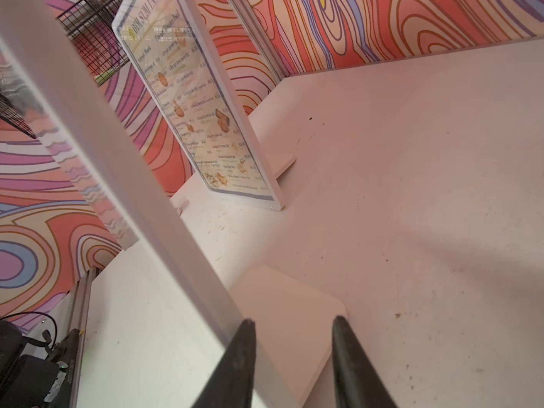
L/R offset from the fingertips to the small menu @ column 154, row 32:
left 7.3 in
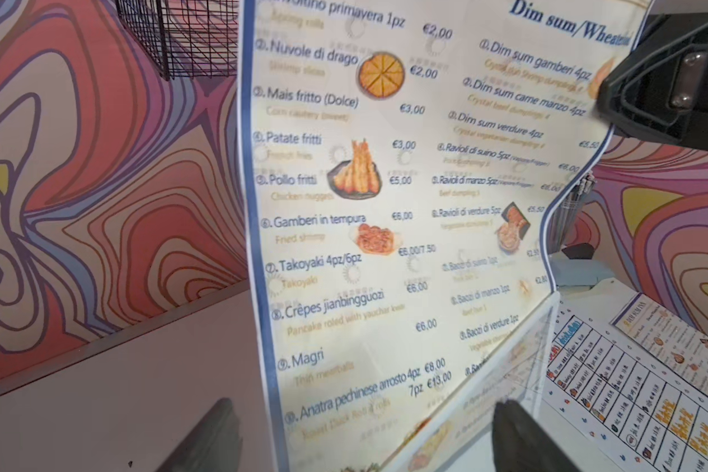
L/R offset from the fingertips to the small DIM SUM INN menu:
right 1.2 in
